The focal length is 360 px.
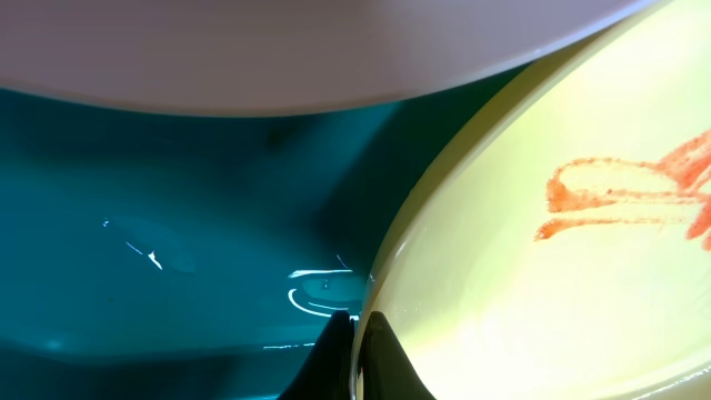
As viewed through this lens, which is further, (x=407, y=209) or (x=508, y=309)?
(x=508, y=309)

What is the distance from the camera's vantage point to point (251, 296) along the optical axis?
0.353ft

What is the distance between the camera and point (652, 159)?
0.295 feet

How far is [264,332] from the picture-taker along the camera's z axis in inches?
4.75

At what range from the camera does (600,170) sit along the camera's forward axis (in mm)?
90

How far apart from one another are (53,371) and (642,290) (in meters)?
0.196

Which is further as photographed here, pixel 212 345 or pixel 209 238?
pixel 212 345

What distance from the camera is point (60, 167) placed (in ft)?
0.243

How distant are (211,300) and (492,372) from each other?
0.346 ft

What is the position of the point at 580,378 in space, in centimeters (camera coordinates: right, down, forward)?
(9.6, 7.6, 15.3)

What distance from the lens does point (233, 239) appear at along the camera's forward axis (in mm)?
93

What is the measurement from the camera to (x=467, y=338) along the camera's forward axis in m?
0.121

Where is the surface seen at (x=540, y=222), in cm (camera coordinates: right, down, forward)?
(4.9, 0.6, 9.7)

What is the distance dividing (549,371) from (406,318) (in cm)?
8.3

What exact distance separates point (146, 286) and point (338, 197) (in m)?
0.060

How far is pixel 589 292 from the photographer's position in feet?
0.396

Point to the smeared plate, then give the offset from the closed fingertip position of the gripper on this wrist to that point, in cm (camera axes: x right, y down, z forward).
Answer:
[532,256], offset (5.2, -1.8, 0.9)

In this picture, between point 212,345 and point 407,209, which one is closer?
point 407,209
